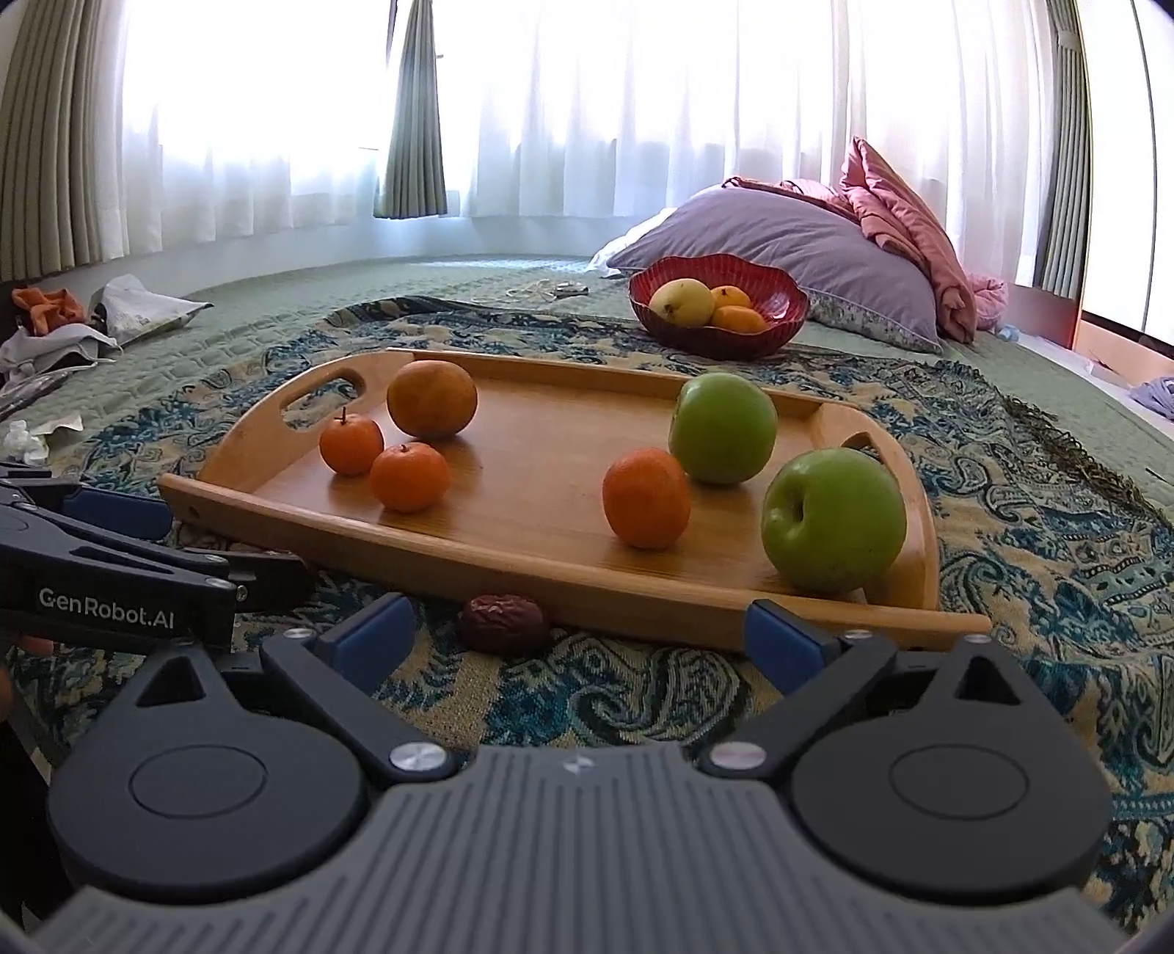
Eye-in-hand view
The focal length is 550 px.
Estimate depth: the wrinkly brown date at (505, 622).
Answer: Roughly 17.2 centimeters.
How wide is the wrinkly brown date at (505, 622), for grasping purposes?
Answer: Roughly 2.1 centimeters.
